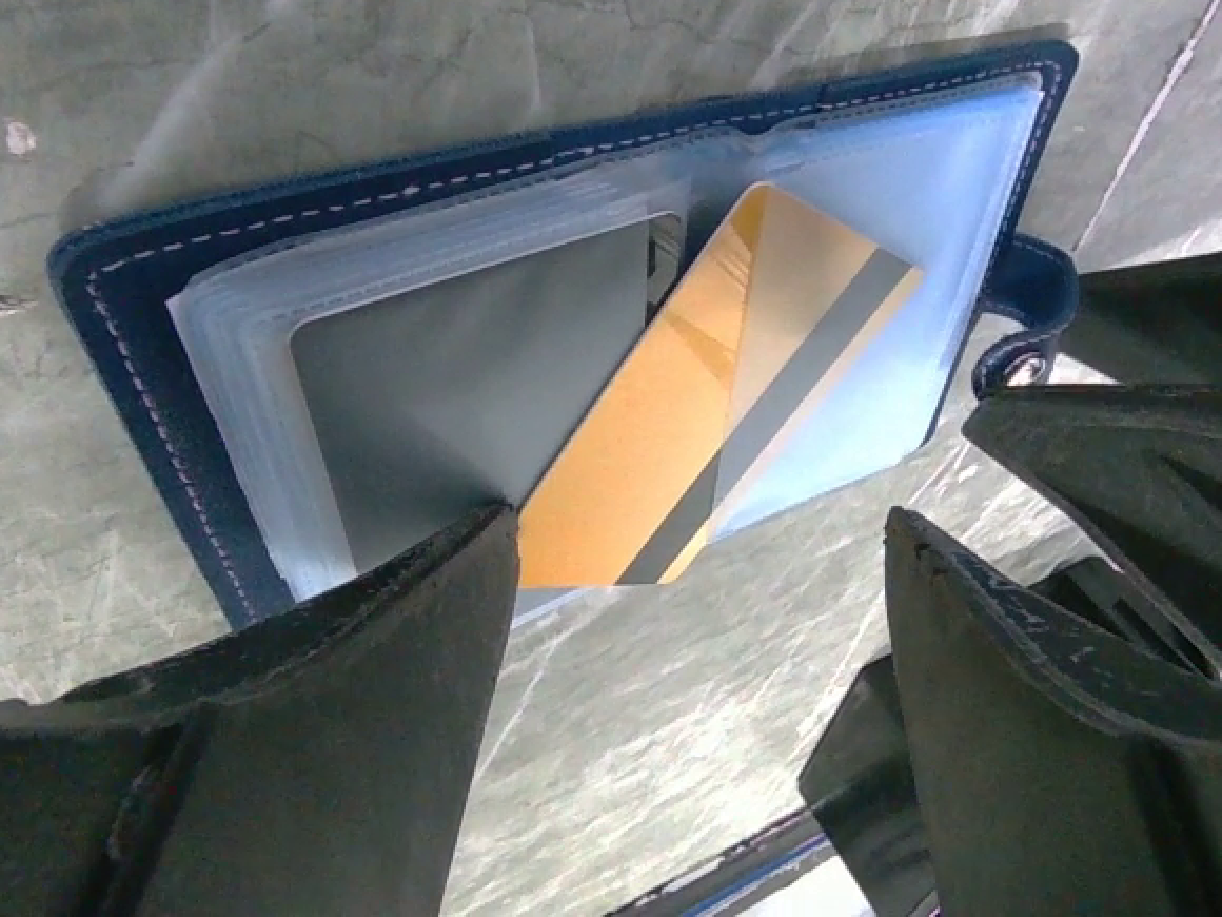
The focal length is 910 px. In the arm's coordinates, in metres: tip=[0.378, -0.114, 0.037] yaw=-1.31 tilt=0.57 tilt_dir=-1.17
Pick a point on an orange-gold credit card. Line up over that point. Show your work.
Orange-gold credit card: at (791, 289)
Spot straight below the gripper: (642, 454)
Offset right in the image ≈ 0.030 m
Offset up in the image ≈ 0.025 m
Image right, in the arm's axes = (cos(yaw), sin(yaw)) = (cos(-1.31), sin(-1.31)) = (0.258, -0.966)
Image up, in the arm's axes = (-sin(yaw), cos(yaw)) = (0.966, 0.258)
Move = offset right × image right + offset up × image up = 0.030 × (0.258, -0.966) + 0.025 × (0.966, 0.258) = (0.032, -0.023) m
New position = tip + move = (0.378, -0.114) + (0.032, -0.023) = (0.410, -0.137) m
Distance to move = √(0.032² + (-0.023)²) = 0.039 m
Lined up before moving (within 0.02 m)? 0.039 ≥ 0.02, so no
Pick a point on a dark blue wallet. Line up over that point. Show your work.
Dark blue wallet: at (127, 262)
Spot straight below the gripper: (642, 454)
Offset right in the image ≈ -0.056 m
Offset up in the image ≈ 0.061 m
Image right, in the arm's axes = (cos(yaw), sin(yaw)) = (cos(-1.31), sin(-1.31)) = (0.258, -0.966)
Image up, in the arm's axes = (-sin(yaw), cos(yaw)) = (0.966, 0.258)
Move = offset right × image right + offset up × image up = -0.056 × (0.258, -0.966) + 0.061 × (0.966, 0.258) = (0.044, 0.070) m
New position = tip + move = (0.378, -0.114) + (0.044, 0.070) = (0.422, -0.044) m
Distance to move = √(0.044² + 0.070²) = 0.083 m
Lined up before moving (within 0.02 m)? 0.083 ≥ 0.02, so no
